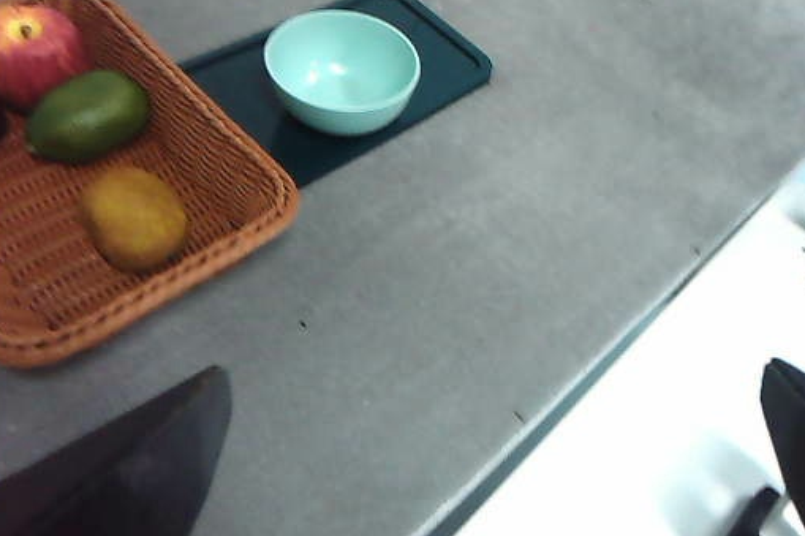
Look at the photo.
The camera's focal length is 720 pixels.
I'm about to grab the mint-green bowl. How wide is it? Answer in a sentence. Answer: I'd put it at 12.2 centimeters.
What is the depth value of the plate? Tell me briefly. Answer: Depth: 68.9 centimeters.
How far do you reckon the plate at pixel (x=440, y=51) is from the golden oval fruit at pixel (x=136, y=217)? Answer in a sentence. Answer: My estimate is 33.3 centimeters.
So which is further, the golden oval fruit or the mint-green bowl? Answer in a sentence. Answer: The more distant is the mint-green bowl.
